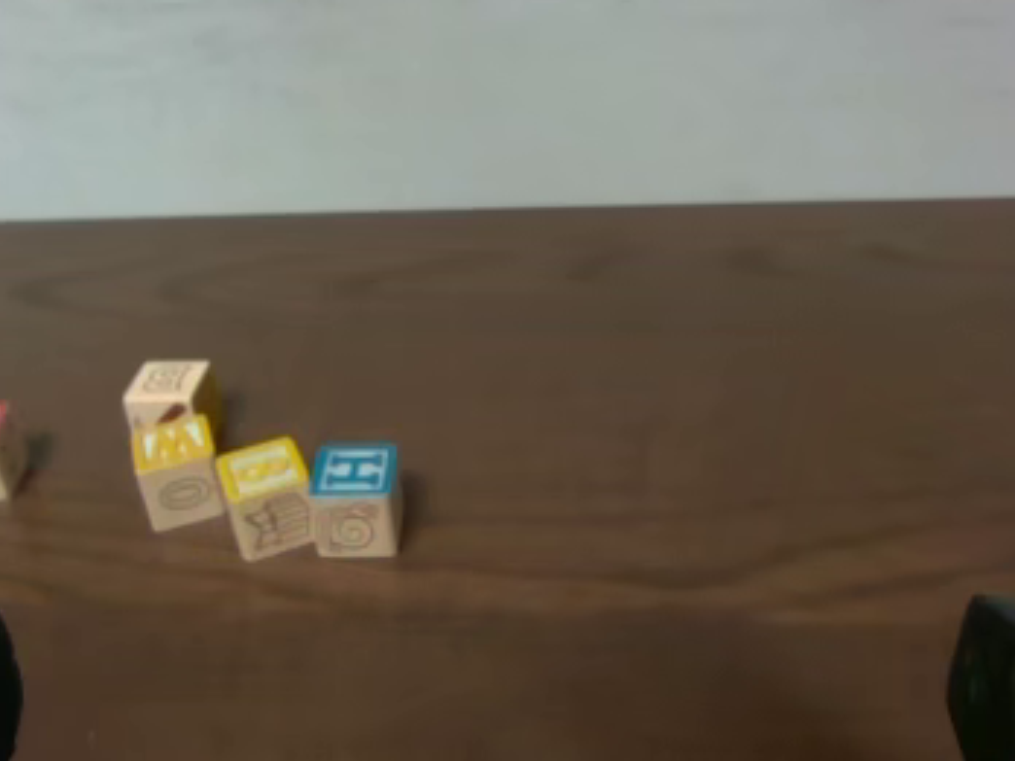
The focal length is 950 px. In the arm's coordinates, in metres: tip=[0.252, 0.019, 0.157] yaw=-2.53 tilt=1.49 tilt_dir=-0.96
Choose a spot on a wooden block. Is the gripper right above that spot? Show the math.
Wooden block: at (360, 470)
Spot straight below the gripper: below the image
Gap right in the image ≈ -0.050 m
Gap up in the image ≈ 0.210 m
Image right, in the arm's axes = (cos(yaw), sin(yaw)) = (cos(-2.53), sin(-2.53)) = (-0.819, -0.574)
Image up, in the arm's axes = (-sin(yaw), cos(yaw)) = (0.574, -0.819)
Move = gap right × image right + gap up × image up = -0.050 × (-0.819, -0.574) + 0.210 × (0.574, -0.819) = (0.161, -0.143) m
Target = tip + move = (0.252, 0.019) + (0.161, -0.143) = (0.413, -0.124) m
Length of the move = √(0.161² + (-0.143)²) = 0.215 m
Lined up (within 0.02 m)? 0.215 ≥ 0.02, so no
